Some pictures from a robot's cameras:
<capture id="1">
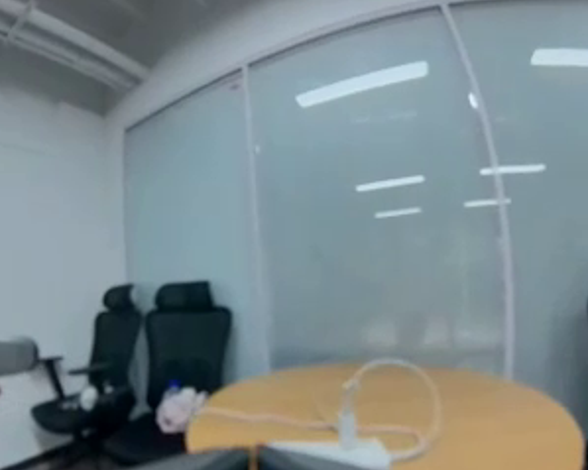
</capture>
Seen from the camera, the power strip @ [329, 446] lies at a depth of 0.45 m.
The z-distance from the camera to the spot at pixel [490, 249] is 1.10 m.
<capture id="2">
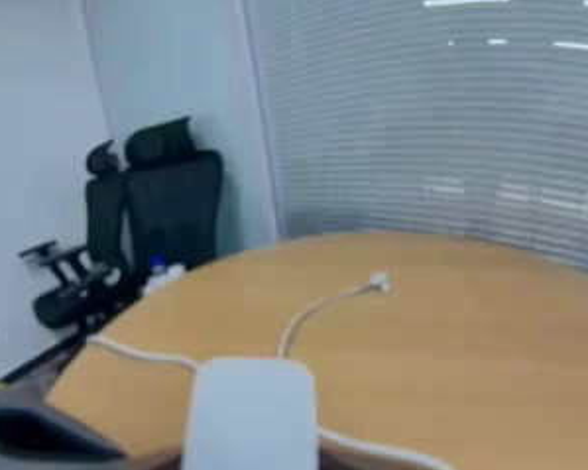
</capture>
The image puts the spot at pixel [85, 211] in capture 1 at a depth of 1.88 m.
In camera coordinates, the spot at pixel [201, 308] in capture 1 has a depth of 1.48 m.
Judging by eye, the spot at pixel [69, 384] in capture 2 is 0.31 m from the camera.
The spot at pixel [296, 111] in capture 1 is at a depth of 1.52 m.
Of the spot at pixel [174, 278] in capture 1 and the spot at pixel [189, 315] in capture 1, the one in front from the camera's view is the spot at pixel [189, 315] in capture 1.
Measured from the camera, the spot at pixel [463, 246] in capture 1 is 1.14 m away.
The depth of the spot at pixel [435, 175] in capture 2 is 0.75 m.
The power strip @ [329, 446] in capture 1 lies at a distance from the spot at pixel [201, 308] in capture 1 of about 1.17 m.
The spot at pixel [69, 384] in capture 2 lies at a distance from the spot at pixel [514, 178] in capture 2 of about 0.96 m.
